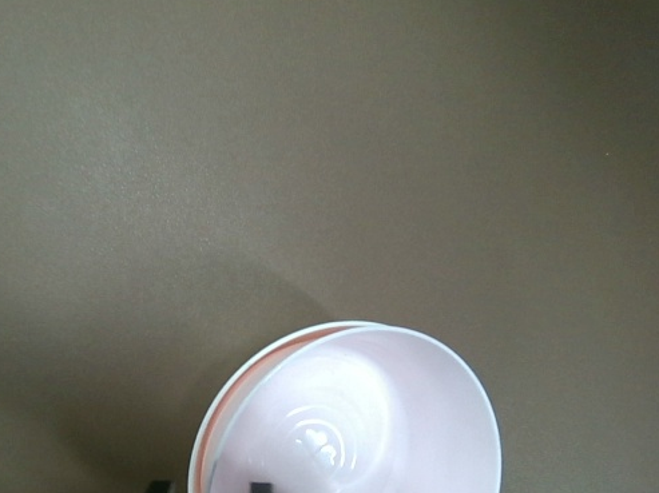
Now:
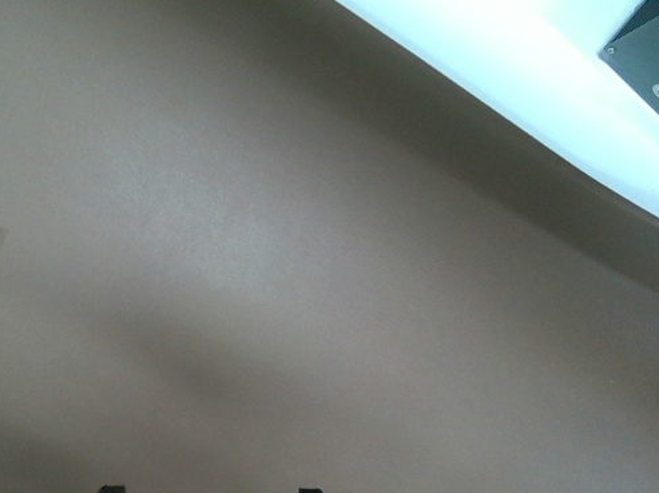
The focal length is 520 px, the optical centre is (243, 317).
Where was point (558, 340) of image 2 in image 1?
[537, 57]
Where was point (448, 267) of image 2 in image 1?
out of view
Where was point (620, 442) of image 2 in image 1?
[614, 254]
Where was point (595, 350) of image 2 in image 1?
[592, 89]
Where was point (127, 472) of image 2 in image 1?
out of view
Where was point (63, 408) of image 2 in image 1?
out of view
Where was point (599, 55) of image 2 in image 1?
out of view
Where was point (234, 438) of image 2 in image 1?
out of view
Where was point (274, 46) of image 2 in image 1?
out of view
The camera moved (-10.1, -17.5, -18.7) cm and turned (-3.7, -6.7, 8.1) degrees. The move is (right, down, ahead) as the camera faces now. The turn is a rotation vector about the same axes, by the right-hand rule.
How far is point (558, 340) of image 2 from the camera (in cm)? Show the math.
In image 1: (537, 57)
Lens distortion: small
Without the rotation = (537, 57) rotated by (3.7, 6.7, -8.1) degrees = (589, -57)
Parallax in y = -57 - 340 = -397 px
Pixels from centre = -57 - 317 = -374 px
Depth = (focal length * move down - pixels from centre * move ahead) / parallax = (520 * (-17.5) - (-374) * (-18.7)) / (-397) = (-9100 - 6993.8) / (-397) = -16093.8 / (-397) = 40.5 cm
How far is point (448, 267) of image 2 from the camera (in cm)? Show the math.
In image 1: out of view, so can't triangulate
Depth by eye ≈ 39.4 cm
